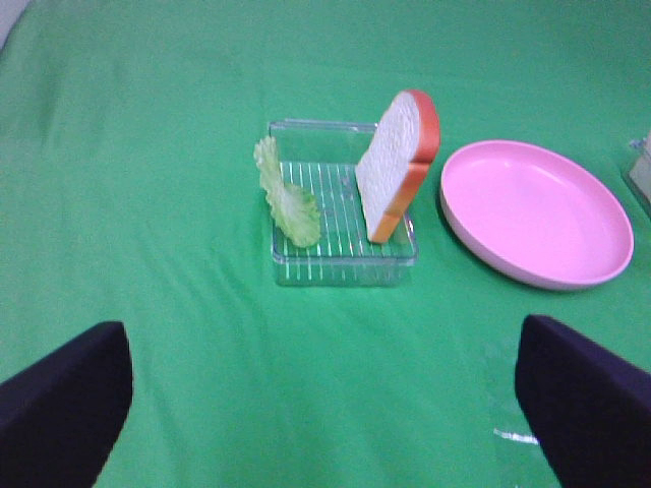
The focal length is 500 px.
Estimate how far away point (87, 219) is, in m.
0.49
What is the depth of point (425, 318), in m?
0.47
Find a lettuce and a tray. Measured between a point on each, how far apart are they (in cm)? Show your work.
Lettuce: pixel (295, 210), depth ~ 51.6 cm
Tray: pixel (319, 151), depth ~ 58.4 cm
Gap in the image plane ~ 7.4 cm
Depth gap = 58.4 - 51.6 = 6.8 cm
Distance = sqrt(gap in the image plane**2 + depth gap**2) = sqrt(7.4**2 + 6.8**2) = 10.0 cm
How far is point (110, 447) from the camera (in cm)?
11.1
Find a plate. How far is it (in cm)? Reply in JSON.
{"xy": [521, 203], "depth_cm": 58.5}
